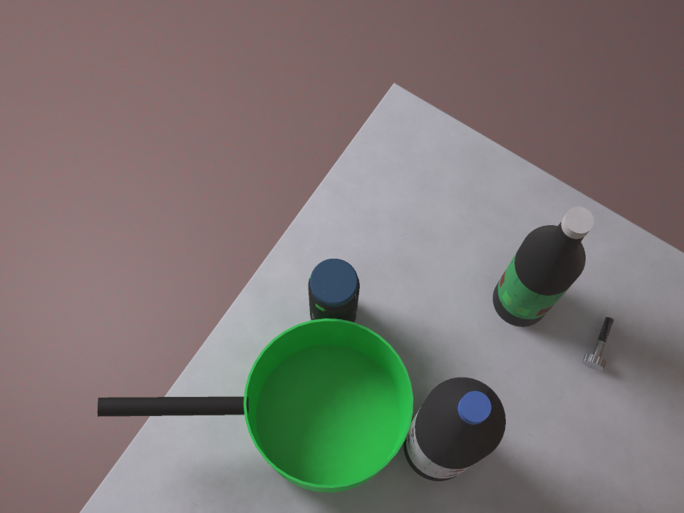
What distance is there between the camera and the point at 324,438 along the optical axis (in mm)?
1150

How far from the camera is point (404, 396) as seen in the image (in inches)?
43.78

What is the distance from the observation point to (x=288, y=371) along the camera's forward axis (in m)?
1.178

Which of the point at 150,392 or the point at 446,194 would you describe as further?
the point at 150,392

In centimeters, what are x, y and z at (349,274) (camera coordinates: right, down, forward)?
(0.9, 2.2, 106.8)

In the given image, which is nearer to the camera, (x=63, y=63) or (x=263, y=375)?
(x=263, y=375)

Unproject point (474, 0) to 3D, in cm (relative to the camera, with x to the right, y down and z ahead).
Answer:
(33.4, -64.3, 224.8)

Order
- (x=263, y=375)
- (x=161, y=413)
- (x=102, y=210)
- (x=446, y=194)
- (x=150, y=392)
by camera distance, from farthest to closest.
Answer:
(x=102, y=210)
(x=150, y=392)
(x=446, y=194)
(x=263, y=375)
(x=161, y=413)

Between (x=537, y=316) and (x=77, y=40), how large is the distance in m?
1.497

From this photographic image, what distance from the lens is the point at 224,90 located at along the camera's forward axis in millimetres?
2154

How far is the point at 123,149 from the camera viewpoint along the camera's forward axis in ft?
6.888

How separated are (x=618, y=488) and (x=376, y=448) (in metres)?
0.311

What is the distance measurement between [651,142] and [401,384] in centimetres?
128.5

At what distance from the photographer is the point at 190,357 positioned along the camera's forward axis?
1.942 metres

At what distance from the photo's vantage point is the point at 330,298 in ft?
3.470

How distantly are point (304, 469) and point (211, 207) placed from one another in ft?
3.366

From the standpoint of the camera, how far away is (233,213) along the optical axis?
2052 mm

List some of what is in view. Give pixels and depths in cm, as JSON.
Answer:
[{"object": "bottle", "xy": [543, 269], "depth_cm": 101.7}, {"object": "bolt", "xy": [599, 348], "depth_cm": 117.8}]
